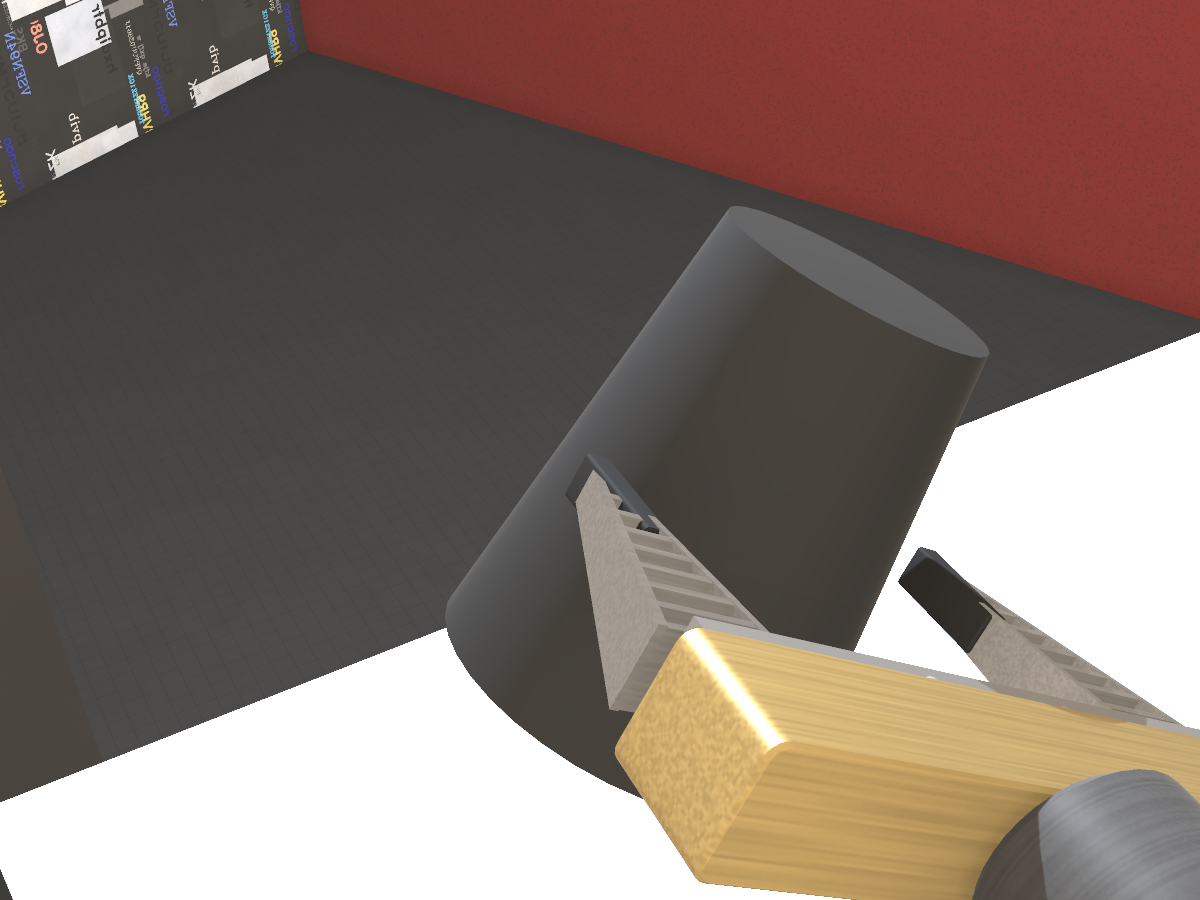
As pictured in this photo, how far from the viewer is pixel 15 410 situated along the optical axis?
2412 mm

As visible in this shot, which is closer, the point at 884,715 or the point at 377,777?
the point at 884,715

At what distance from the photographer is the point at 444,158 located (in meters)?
2.93

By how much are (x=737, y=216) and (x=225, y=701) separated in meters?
1.67

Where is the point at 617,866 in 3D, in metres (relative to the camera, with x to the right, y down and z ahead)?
(0.006, 0.154, 0.647)

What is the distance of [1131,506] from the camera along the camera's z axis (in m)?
0.79

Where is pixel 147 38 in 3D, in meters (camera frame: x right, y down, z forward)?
(-0.780, -0.710, 3.021)

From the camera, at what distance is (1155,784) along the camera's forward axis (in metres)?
0.26

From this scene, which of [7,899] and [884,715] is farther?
[7,899]

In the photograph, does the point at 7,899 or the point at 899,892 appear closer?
the point at 899,892

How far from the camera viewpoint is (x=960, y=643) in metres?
0.36

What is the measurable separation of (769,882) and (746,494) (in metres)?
0.10

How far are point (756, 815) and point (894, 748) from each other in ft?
0.08

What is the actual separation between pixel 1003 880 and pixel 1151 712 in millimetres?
100

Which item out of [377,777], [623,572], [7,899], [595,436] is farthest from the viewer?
[377,777]

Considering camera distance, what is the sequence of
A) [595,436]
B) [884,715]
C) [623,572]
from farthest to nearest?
[595,436]
[623,572]
[884,715]

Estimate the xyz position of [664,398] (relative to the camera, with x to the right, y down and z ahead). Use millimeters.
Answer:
(12, -10, 335)

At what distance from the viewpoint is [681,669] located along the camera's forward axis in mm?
252

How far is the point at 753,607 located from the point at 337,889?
0.36m

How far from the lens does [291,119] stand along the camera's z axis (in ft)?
10.13

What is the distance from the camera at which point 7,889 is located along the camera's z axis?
0.49m

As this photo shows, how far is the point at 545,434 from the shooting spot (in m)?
2.28

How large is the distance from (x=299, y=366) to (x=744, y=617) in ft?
7.27
